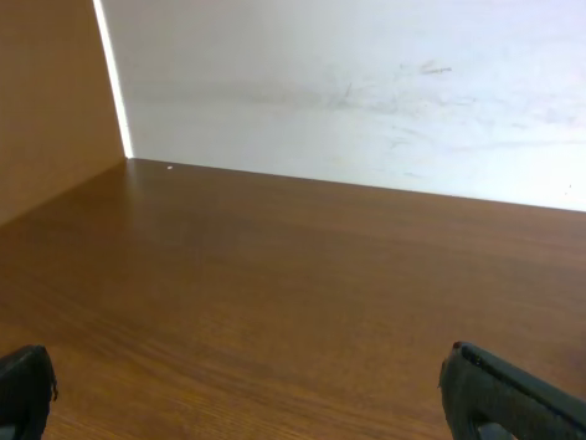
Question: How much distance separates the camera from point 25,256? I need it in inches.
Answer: Depth: 17.4 inches.

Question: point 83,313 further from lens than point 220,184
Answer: No

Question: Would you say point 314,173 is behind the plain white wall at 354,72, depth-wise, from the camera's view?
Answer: Yes

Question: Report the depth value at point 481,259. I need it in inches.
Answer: Close to 18.0 inches.

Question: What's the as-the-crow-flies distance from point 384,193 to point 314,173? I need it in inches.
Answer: It's about 4.5 inches.

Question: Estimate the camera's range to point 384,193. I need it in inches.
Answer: I'd estimate 23.8 inches.

